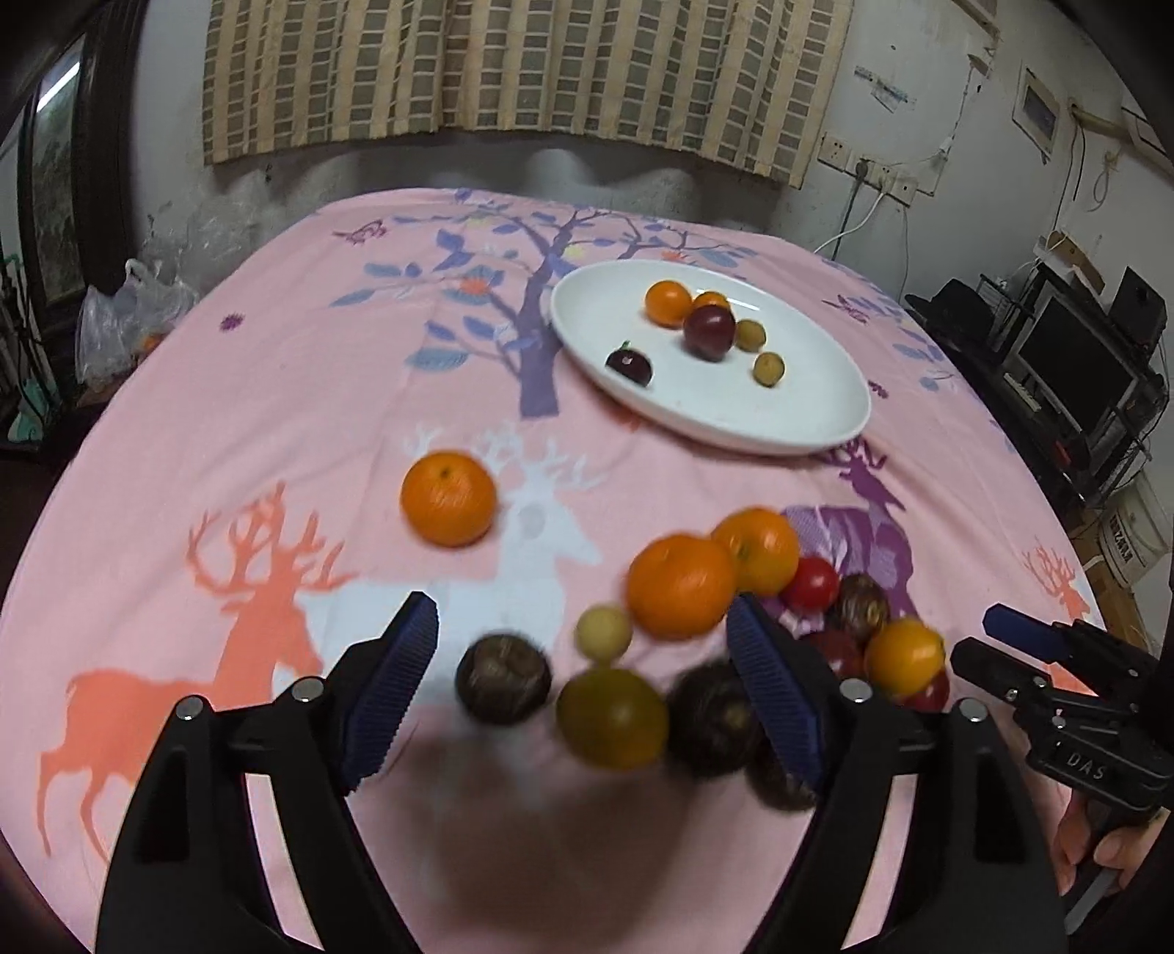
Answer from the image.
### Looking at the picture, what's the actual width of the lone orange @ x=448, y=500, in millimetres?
Just about 44 millimetres.

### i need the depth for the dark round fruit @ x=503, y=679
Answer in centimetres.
That's 15 centimetres.

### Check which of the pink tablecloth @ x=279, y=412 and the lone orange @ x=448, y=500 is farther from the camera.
the pink tablecloth

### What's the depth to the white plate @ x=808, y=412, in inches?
That's 12 inches.

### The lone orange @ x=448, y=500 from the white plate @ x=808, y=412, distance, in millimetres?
267 millimetres

